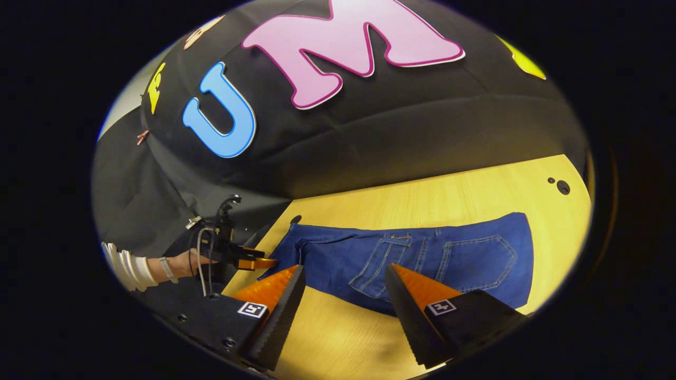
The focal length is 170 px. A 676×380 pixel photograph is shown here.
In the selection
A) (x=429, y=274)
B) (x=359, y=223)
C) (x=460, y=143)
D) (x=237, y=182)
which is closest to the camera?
(x=429, y=274)

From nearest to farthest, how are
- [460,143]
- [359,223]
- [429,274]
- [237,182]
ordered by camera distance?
[429,274] < [460,143] < [359,223] < [237,182]

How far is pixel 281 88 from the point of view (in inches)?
11.13

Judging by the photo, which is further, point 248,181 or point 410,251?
point 248,181

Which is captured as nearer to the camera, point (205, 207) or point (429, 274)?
point (429, 274)

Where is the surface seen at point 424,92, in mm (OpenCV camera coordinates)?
(157, -211, 225)

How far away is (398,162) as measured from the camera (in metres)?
0.41

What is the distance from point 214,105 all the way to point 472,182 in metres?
0.76

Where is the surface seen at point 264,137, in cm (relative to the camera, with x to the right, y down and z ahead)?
(-20.7, -17.8, 41.0)

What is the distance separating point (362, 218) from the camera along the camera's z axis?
18.77 inches

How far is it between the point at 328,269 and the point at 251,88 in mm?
508

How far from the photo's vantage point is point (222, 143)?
43.9 cm

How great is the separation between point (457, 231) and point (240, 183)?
777 millimetres

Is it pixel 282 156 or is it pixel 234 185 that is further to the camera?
pixel 234 185

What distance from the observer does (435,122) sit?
0.27m

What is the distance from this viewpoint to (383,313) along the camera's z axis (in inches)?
7.90

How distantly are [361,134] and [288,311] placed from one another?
1.217ft

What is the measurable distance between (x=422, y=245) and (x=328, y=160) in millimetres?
341

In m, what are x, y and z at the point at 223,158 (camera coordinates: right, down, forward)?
(-0.429, -0.150, 0.508)

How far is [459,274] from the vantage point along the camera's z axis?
0.17 m

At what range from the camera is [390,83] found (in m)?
0.23

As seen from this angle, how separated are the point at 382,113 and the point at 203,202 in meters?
0.96

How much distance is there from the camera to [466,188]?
0.35 metres
